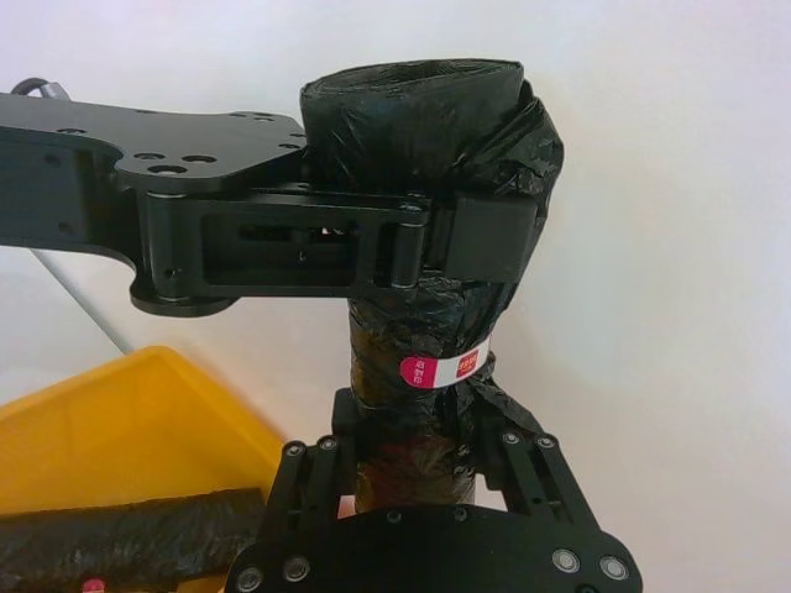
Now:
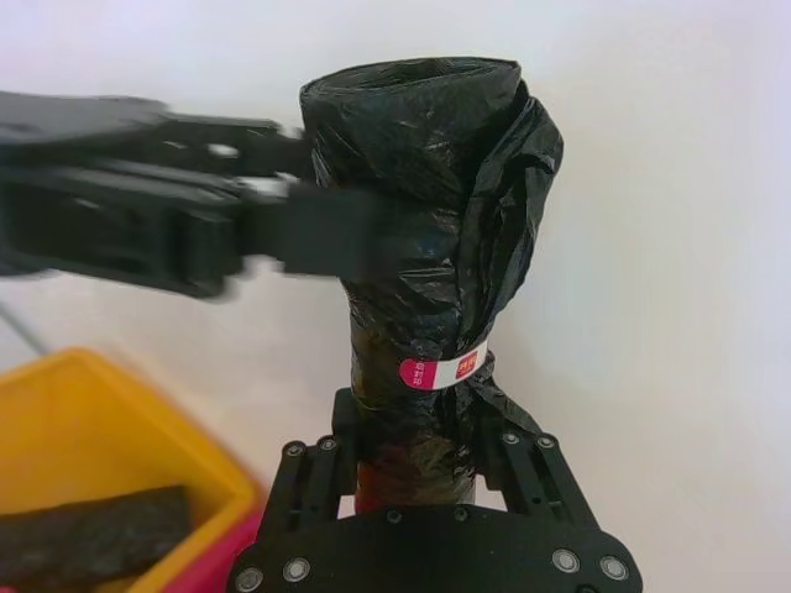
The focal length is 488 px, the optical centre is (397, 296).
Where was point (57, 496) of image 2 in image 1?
[141, 490]
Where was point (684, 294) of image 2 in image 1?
out of view
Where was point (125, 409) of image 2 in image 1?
[204, 409]
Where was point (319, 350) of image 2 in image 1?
hidden
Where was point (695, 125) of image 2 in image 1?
out of view
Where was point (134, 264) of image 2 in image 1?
moved
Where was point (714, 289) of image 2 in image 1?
out of view
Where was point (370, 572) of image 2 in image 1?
on the gripper
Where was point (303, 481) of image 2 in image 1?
on the gripper
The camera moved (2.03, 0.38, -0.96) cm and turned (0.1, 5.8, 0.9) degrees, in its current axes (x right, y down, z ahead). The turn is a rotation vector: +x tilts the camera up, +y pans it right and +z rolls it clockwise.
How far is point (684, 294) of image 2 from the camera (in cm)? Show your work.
In image 1: out of view, so can't triangulate
Depth ≈ 17.0 cm
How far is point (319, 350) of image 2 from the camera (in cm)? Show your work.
In image 1: hidden, so can't triangulate
Depth ≈ 26.4 cm
